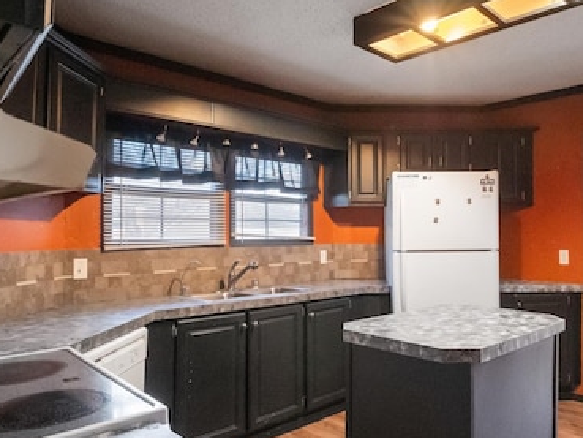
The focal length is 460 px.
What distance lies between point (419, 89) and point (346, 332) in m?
2.45

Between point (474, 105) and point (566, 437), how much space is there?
9.12 feet

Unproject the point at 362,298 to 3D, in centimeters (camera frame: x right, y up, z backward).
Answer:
(56, -61, -350)

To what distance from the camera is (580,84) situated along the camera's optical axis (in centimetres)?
343

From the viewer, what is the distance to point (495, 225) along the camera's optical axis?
134 inches

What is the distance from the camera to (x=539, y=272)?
146 inches

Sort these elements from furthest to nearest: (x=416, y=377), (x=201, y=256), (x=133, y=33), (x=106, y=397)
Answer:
(x=201, y=256), (x=133, y=33), (x=416, y=377), (x=106, y=397)

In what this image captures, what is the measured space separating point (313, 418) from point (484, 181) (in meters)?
2.16

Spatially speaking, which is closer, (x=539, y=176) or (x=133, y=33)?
(x=133, y=33)

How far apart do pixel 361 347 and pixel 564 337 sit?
2307mm

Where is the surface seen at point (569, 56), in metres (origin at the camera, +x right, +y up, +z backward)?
(1.86, 1.09, -2.88)

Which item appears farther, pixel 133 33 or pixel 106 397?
pixel 133 33

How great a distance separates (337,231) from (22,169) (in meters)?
3.17

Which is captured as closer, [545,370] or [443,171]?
[545,370]

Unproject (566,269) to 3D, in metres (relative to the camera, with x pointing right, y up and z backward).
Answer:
(2.26, -0.41, -3.52)

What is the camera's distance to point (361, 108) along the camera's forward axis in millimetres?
4192

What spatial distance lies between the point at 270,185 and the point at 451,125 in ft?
5.81

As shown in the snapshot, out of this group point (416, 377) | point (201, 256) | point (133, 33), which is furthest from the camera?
point (201, 256)

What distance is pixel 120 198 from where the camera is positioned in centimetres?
319

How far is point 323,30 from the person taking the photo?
2703mm

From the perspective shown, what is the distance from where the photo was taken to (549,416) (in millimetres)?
1979

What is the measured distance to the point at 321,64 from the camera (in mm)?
3236

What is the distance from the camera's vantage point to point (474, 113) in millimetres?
4104
